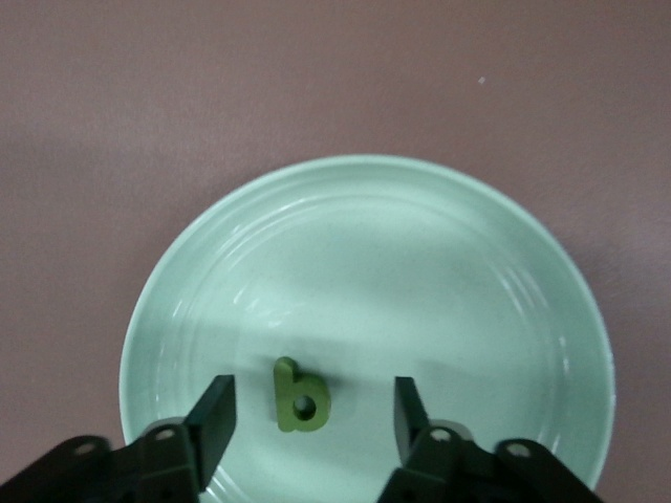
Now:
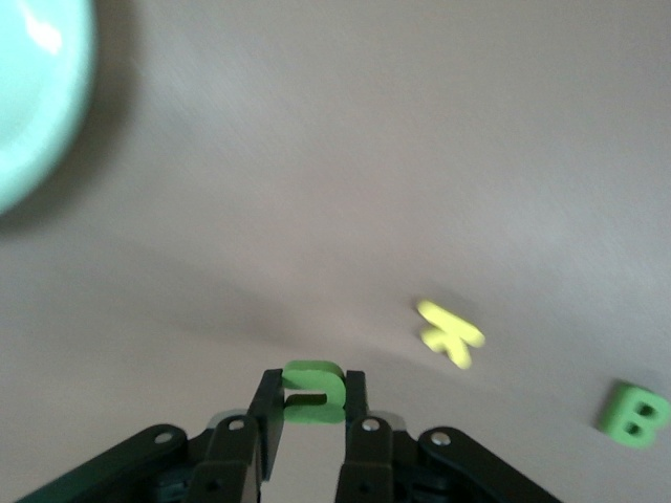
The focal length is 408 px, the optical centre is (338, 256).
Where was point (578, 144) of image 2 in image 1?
out of view
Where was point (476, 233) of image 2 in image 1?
out of view
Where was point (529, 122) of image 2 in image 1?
out of view
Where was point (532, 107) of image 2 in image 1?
out of view
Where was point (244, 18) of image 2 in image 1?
out of view
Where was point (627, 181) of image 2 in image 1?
out of view
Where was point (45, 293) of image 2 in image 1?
out of view
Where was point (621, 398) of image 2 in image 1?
out of view
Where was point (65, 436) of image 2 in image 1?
out of view
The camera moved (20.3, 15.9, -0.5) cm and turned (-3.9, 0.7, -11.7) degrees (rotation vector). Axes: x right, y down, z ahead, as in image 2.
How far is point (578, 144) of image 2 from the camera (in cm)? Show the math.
Match in image 1: out of view, so can't triangulate
Depth by eye ≈ 19.6 cm
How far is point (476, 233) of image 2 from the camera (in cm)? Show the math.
Match in image 1: out of view, so can't triangulate
Depth by eye ≈ 20.5 cm
